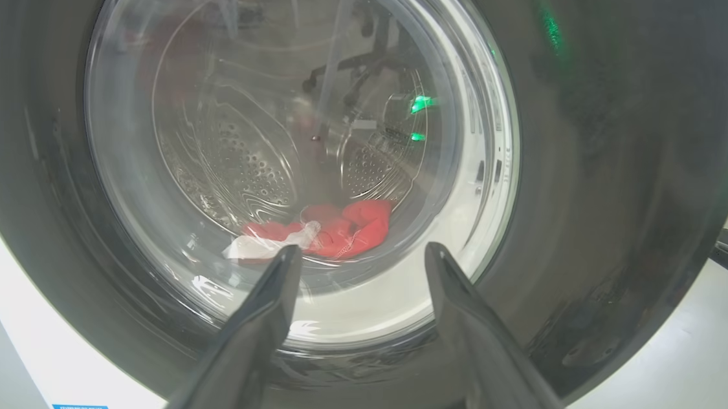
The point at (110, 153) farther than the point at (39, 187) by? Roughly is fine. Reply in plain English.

Depth difference is 43 millimeters.

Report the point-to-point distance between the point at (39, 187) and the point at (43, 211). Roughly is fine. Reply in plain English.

The distance is about 20 millimeters.

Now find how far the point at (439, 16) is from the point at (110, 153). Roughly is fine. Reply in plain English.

About 307 millimeters, straight-line.

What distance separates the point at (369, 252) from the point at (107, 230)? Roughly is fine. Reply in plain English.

I get 258 millimeters.

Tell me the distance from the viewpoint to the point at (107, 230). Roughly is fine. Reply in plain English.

Somewhere near 284 millimeters.

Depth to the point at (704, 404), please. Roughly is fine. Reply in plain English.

600 millimeters or so.

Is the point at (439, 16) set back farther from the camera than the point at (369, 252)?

No.

